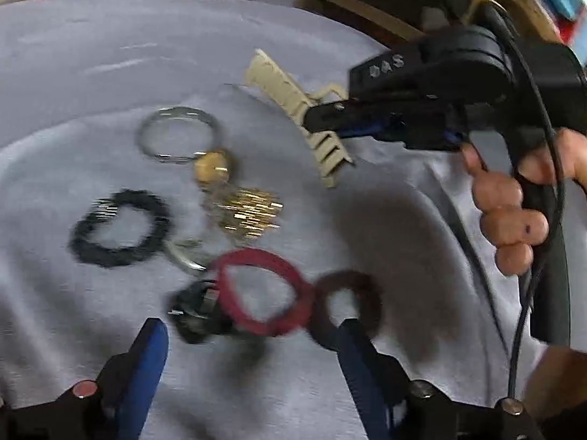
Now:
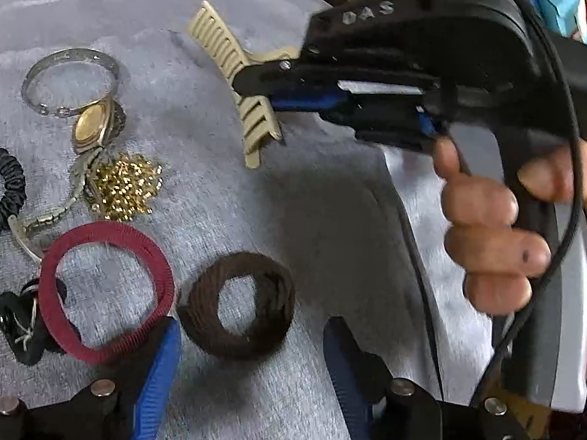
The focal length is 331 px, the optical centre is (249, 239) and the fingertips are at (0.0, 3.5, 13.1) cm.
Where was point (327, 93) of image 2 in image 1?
[374, 121]
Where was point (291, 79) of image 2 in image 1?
[346, 116]
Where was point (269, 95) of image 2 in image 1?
[334, 129]
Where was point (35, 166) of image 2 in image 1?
[170, 202]
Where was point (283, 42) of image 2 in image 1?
[333, 79]
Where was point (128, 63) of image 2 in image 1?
[218, 115]
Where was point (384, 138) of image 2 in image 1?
[427, 147]
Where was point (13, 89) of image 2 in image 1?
[129, 143]
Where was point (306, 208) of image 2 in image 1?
[381, 217]
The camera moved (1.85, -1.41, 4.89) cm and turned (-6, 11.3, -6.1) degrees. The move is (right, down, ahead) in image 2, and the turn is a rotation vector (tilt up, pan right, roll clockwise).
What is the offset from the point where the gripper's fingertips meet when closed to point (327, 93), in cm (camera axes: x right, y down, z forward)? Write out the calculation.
Match in image 1: (374, 121)
Lens distortion: too large to triangulate
Depth ~ 13.1 cm
Right of the camera ~ 3.4 cm
Down from the camera ~ -6.4 cm
Offset = (right, down, depth) - fingertips = (3.4, -6.4, 13.1) - (0.0, 3.5, 13.1) = (3.4, -9.9, 0.0) cm
Would closing now pinch that exact spot? no
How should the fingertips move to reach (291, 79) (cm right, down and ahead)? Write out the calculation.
Match in image 1: (346, 116)
Lens distortion: too large to triangulate
Depth ~ 12.4 cm
Right of the camera ~ 1.7 cm
Down from the camera ~ -6.6 cm
Offset = (right, down, depth) - fingertips = (1.7, -6.6, 12.4) - (0.0, 3.5, 13.1) = (1.7, -10.1, -0.7) cm
Would closing now pinch that exact spot? no
